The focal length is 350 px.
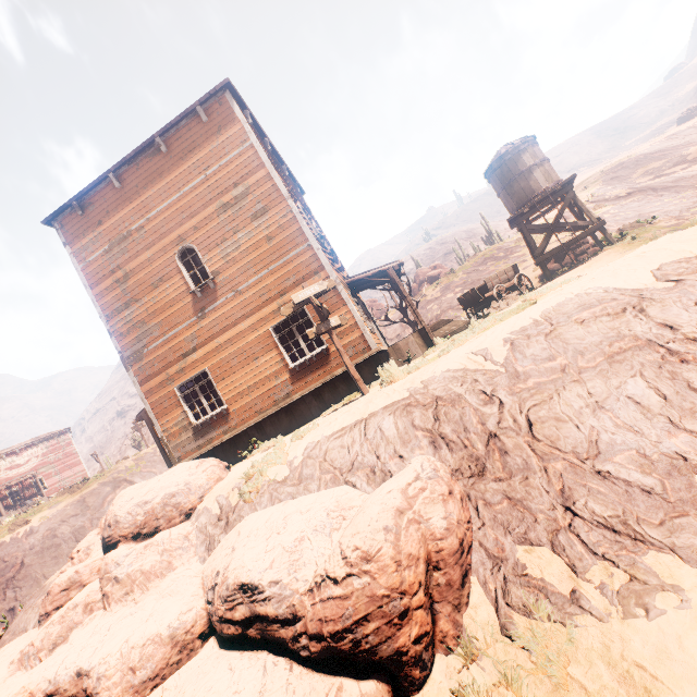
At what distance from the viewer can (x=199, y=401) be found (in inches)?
578

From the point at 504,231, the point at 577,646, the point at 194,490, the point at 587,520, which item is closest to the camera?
the point at 577,646

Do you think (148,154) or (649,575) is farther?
(148,154)

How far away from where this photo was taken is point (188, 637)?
181 inches

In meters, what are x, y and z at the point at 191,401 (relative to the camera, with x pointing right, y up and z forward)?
(-5.47, -1.84, 12.11)

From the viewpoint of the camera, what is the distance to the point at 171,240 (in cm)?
1205

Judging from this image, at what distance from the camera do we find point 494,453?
14.1ft

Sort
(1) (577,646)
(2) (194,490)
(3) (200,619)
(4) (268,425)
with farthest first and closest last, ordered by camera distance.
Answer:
1. (4) (268,425)
2. (2) (194,490)
3. (3) (200,619)
4. (1) (577,646)

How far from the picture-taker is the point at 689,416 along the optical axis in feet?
11.6

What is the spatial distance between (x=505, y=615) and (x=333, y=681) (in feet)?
5.67

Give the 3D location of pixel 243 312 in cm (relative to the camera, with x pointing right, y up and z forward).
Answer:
(-350, 121, 1159)

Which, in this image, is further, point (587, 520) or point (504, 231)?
point (504, 231)

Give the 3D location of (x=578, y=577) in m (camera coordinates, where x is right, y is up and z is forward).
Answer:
(2.11, -2.10, 3.20)

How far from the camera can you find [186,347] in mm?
11953

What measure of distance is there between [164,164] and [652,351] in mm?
14302

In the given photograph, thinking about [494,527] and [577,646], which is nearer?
[577,646]

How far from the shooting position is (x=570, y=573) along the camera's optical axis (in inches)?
129

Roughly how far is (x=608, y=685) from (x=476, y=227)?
234 ft

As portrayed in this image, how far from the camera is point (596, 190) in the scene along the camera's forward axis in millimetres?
46500

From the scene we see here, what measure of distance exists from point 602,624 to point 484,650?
3.40 feet

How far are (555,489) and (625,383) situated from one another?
1.49m

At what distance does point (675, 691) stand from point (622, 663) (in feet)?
1.10

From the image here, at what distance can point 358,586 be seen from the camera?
10.8ft
